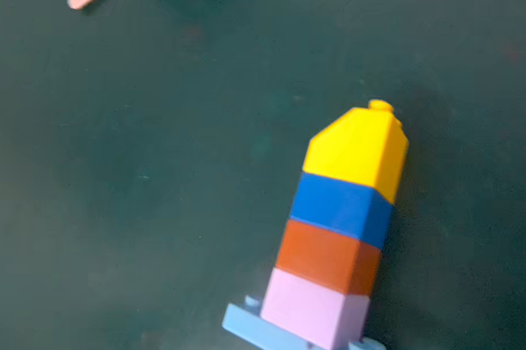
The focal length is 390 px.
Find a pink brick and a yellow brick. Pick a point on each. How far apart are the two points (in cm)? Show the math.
Pink brick: at (319, 314), depth ≈ 14.1 cm
Yellow brick: at (358, 152), depth ≈ 15.2 cm
Offset in the image plane ≈ 5.8 cm
Depth offset = 15.2 - 14.1 = 1.1 cm
Straight-line distance = √(offset in the image plane² + depth offset²) = √(5.8² + 1.1²) = 5.9 cm
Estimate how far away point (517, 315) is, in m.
0.14
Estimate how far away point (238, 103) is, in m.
0.23
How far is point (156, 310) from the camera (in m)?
0.21
